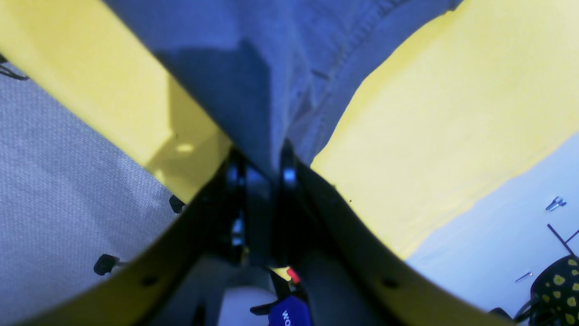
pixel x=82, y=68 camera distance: 6 in
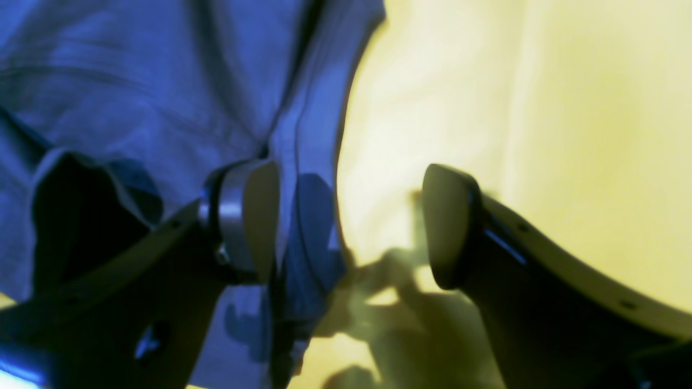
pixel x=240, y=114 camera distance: 6 in
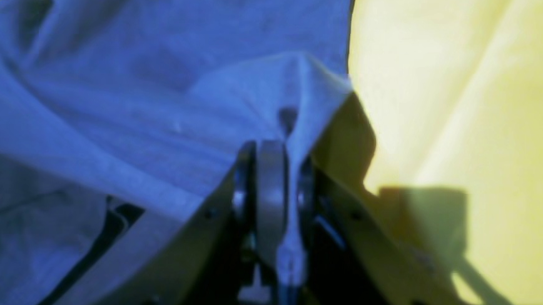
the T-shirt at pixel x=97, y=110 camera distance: 7 in
